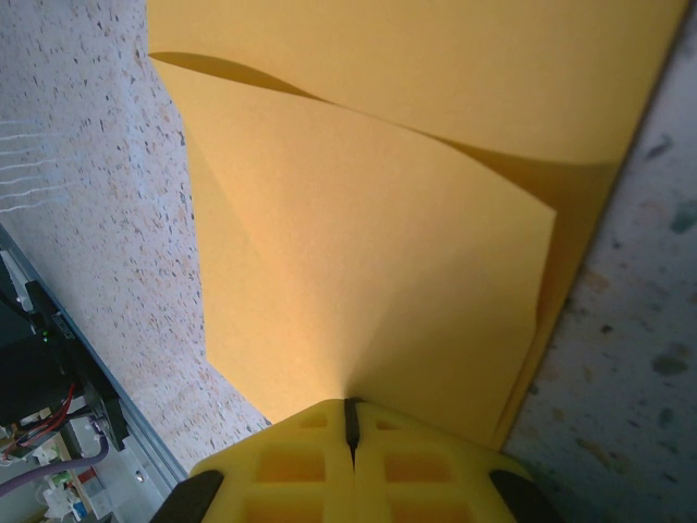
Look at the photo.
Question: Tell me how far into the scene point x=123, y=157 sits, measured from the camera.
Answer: Around 0.141 m

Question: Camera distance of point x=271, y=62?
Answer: Around 0.074 m

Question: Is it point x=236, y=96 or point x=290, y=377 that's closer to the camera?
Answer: Point x=236, y=96

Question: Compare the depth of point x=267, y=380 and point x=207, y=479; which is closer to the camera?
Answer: Point x=207, y=479

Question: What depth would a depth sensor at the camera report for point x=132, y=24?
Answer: Around 0.106 m

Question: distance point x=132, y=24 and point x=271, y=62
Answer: Around 0.058 m

